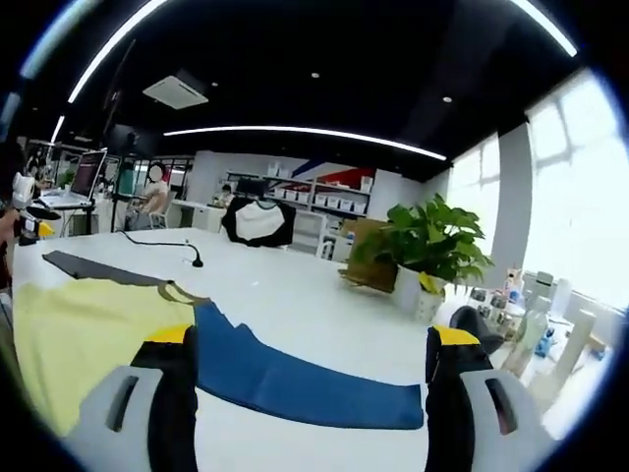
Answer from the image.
Q1. How far are the surface at (193, 166) and the surface at (337, 289) from each other?
A: 4.942 m B: 2.327 m C: 7.201 m D: 3.391 m
A1. C

Q2. How much distance separates the camera from the surface at (337, 174)?
A: 5.283 m B: 9.675 m
A2. A

Q3. How far is the surface at (423, 231) located from the surface at (350, 400)?
A: 0.452 m B: 0.301 m
A3. A

Q4. Find the distance between the surface at (350, 400) and the camera.
A: 0.022 m B: 0.097 m C: 0.046 m D: 0.203 m
A4. D

Q5. Guess how far the surface at (337, 289) is from the lens.
A: 1.343 m B: 0.667 m
A5. B

Q6. Which one is farther, camera-wise: the surface at (257, 403) or the surface at (193, 166)?
A: the surface at (193, 166) B: the surface at (257, 403)
A6. A

Q7. Would you say the surface at (229, 228) or the surface at (423, 231) is farther from the camera?
A: the surface at (423, 231) B: the surface at (229, 228)
A7. B

Q8. Distance, the surface at (337, 174) to the surface at (229, 228)?
A: 9.204 m B: 4.518 m
A8. B

